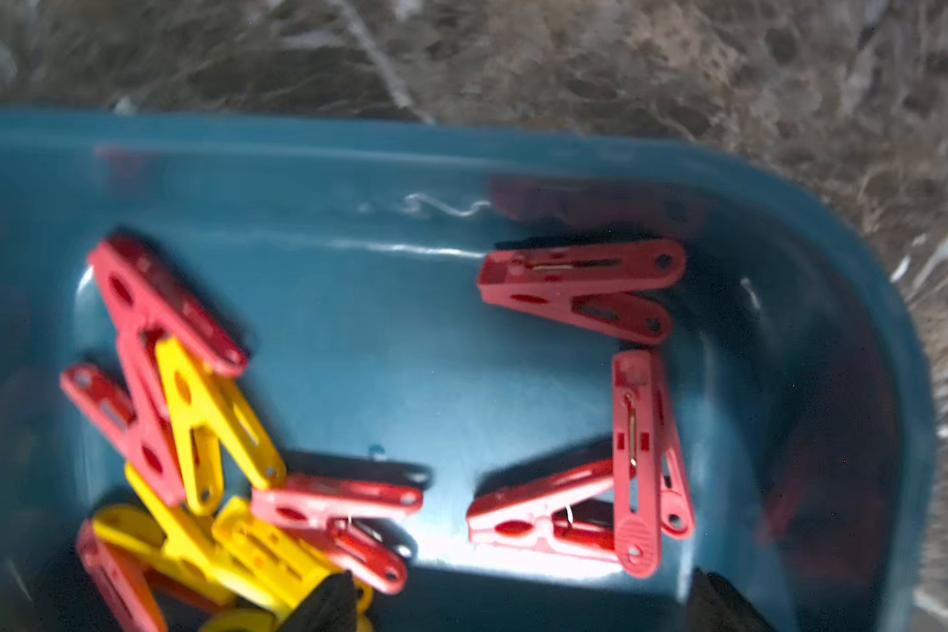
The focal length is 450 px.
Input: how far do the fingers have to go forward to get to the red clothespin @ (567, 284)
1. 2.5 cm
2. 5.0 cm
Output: 2
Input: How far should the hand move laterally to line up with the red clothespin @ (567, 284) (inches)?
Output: right by 0.5 in
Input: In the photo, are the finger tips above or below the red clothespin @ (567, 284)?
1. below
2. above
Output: 1
